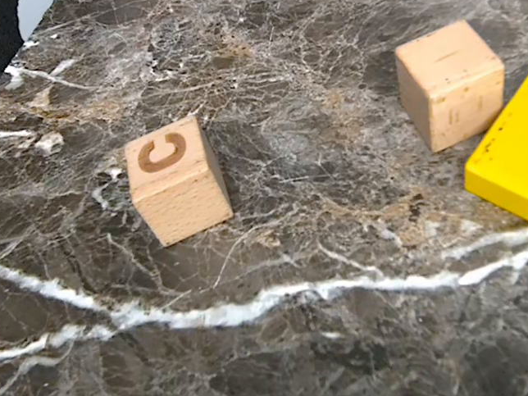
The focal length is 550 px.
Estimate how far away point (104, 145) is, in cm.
25.9
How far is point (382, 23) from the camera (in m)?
0.27
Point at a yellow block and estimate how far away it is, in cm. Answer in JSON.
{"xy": [525, 159], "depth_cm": 18.4}
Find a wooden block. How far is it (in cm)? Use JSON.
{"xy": [176, 176], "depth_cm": 19.4}
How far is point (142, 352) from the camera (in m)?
0.19
